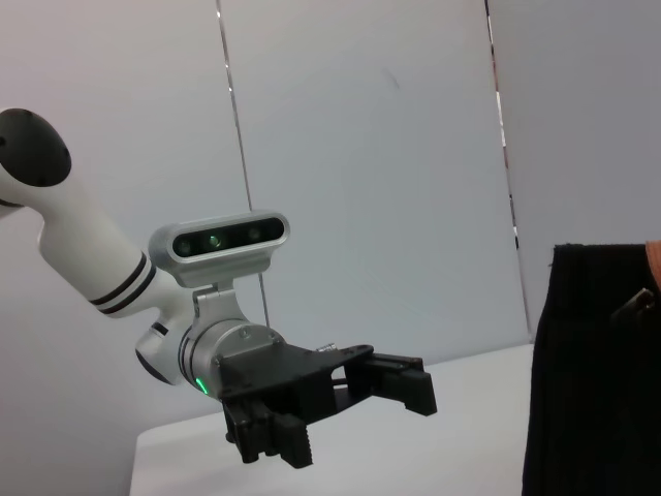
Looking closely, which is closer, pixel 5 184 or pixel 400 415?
pixel 5 184

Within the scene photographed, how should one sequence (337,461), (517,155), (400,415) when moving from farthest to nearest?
(517,155)
(400,415)
(337,461)

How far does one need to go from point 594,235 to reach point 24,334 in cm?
73.6

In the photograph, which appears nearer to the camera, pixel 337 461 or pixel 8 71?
pixel 337 461

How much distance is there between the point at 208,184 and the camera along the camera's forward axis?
33.72 inches

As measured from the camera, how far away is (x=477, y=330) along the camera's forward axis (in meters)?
0.95

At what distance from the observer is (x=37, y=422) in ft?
2.66

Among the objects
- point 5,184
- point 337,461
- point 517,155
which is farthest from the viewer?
point 517,155

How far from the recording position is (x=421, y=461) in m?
0.62

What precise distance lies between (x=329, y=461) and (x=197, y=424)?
0.828 ft

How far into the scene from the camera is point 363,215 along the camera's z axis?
0.91 m

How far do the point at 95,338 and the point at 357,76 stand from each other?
0.51 m

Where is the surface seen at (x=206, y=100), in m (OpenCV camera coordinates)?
(-0.178, -0.202, 0.853)

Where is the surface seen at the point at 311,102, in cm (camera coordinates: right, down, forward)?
(-3.7, -20.7, 88.3)

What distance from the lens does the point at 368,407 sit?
79.1cm

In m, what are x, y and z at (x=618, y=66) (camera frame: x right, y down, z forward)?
(0.321, -0.209, 0.724)

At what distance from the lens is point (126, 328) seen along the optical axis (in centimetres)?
82.8

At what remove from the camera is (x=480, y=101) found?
935 mm

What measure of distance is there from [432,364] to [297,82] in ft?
1.49

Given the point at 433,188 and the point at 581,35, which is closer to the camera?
the point at 581,35

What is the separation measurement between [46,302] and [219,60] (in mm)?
390

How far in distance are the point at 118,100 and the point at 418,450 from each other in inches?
22.76

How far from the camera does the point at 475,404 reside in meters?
0.75
